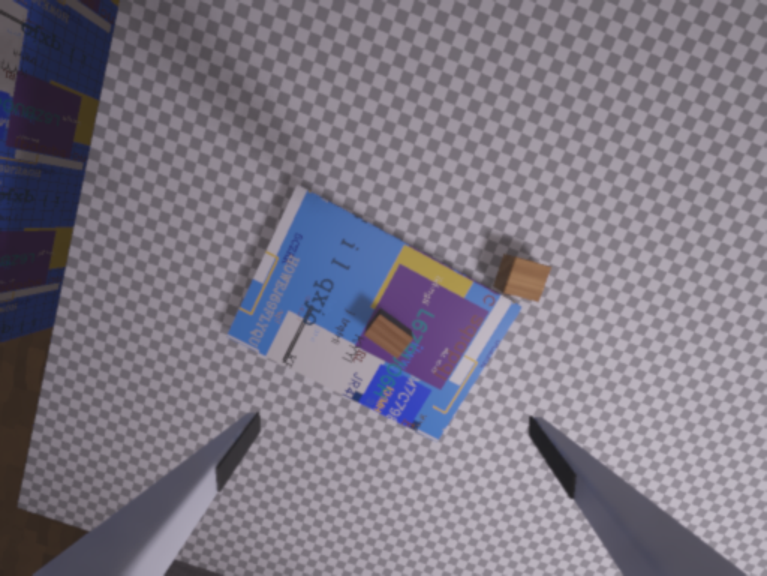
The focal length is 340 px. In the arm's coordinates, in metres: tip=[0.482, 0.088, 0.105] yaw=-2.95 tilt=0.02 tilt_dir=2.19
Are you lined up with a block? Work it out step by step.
Block: at (388, 333)
Going straight down, the gripper lands at: (391, 333)
Error right in the image ~ -0.002 m
Error up in the image ~ 0.000 m
Image right, in the arm's axes = (cos(yaw), sin(yaw)) = (cos(-2.95), sin(-2.95)) = (-0.982, -0.190)
Image up, in the arm's axes = (-sin(yaw), cos(yaw)) = (0.190, -0.982)
Move = error right * image right + error up * image up = -0.002 * (-0.982, -0.190) + 0.000 * (0.190, -0.982) = (0.002, 0.000) m
New position = tip + move = (0.482, 0.088) + (0.002, 0.000) = (0.484, 0.088) m
Length of the move = sqrt(0.002**2 + 0.000**2) = 0.002 m
Lined up (within 0.02 m)? 0.002 < 0.02, so yes
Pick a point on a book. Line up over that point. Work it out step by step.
Book: at (342, 294)
Going straight down, the gripper lands at: (391, 333)
Error right in the image ~ -0.038 m
Error up in the image ~ 0.025 m
Image right, in the arm's axes = (cos(yaw), sin(yaw)) = (cos(-2.95), sin(-2.95)) = (-0.982, -0.190)
Image up, in the arm's axes = (-sin(yaw), cos(yaw)) = (0.190, -0.982)
Move = error right * image right + error up * image up = -0.038 * (-0.982, -0.190) + 0.025 * (0.190, -0.982) = (0.042, -0.017) m
New position = tip + move = (0.482, 0.088) + (0.042, -0.017) = (0.524, 0.071) m
Length of the move = sqrt(0.042**2 + (-0.017)**2) = 0.045 m
Lined up already (within 0.02 m)? 0.045 >= 0.02, so no
